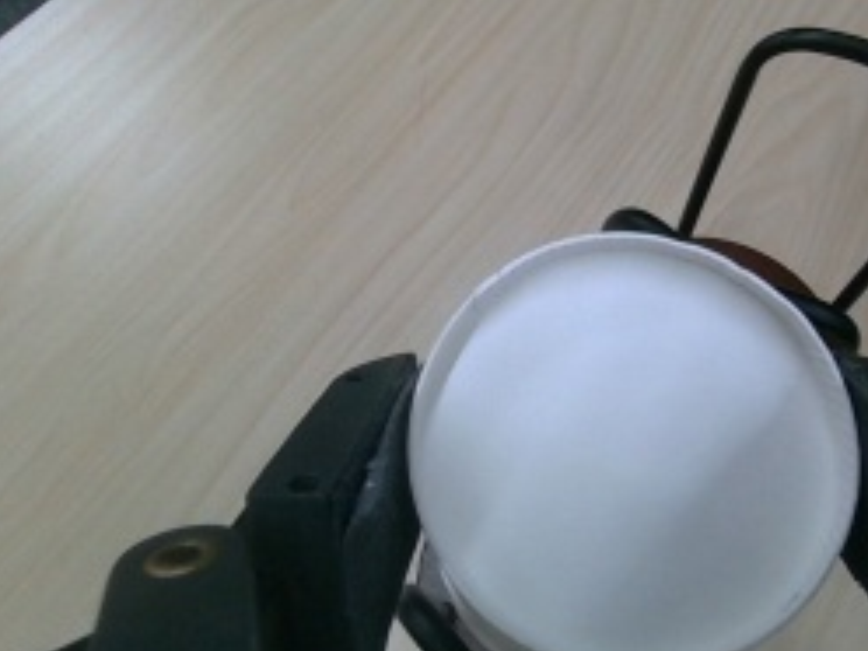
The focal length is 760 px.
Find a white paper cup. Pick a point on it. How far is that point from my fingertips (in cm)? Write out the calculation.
Where the fingertips would meet: at (614, 411), depth ≈ 11.4 cm
White paper cup: at (635, 446), depth ≈ 8.6 cm
Ahead = object depth − fingertip depth = 8.6 − 11.4 = -2.8 cm
Right of the fingertips ≈ 0.0 cm
Down from the fingertips ≈ 0.2 cm
Total distance = √(ahead² + right² + down²) = √((-2.8)² + 0.0² + 0.2²) = 2.8 cm
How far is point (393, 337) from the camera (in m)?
0.30
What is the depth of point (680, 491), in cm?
8.5
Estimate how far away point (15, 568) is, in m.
0.26
